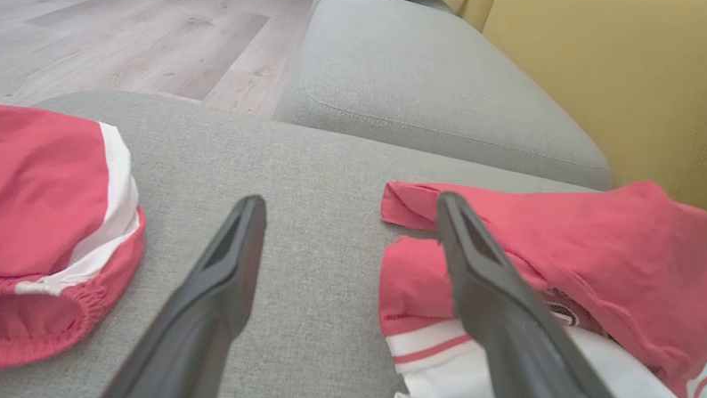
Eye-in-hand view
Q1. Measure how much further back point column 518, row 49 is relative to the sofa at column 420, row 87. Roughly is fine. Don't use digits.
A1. fifty-four centimetres

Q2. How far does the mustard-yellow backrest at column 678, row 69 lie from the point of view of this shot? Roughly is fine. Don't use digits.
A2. sixty-seven centimetres

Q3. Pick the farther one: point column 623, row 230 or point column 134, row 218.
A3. point column 134, row 218

